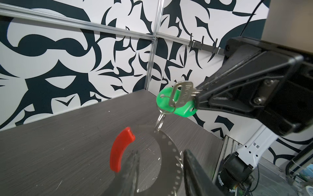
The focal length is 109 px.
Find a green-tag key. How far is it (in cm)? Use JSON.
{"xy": [184, 95], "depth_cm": 9.5}
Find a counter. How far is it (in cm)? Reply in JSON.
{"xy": [59, 144], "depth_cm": 43.6}
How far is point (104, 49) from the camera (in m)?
0.636
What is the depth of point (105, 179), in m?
0.374
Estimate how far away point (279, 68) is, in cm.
8.9
